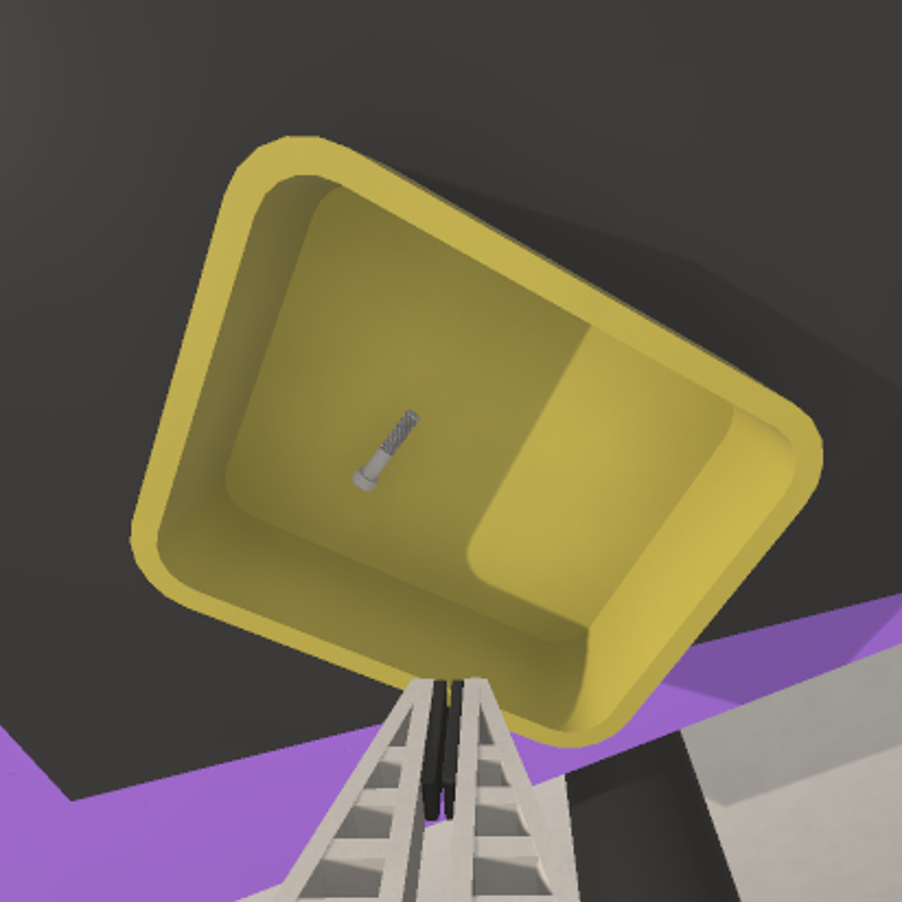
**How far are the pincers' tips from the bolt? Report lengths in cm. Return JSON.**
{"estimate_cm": 10.4}

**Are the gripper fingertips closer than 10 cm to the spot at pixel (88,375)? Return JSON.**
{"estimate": false}

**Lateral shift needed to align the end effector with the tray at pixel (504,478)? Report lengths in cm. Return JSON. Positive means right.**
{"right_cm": 1.1}

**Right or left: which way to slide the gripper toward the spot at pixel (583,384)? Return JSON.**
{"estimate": "right"}

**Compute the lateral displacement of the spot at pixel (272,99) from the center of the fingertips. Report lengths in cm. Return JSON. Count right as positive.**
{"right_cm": -5.0}

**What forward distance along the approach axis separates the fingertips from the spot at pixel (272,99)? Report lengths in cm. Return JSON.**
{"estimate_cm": 10.8}

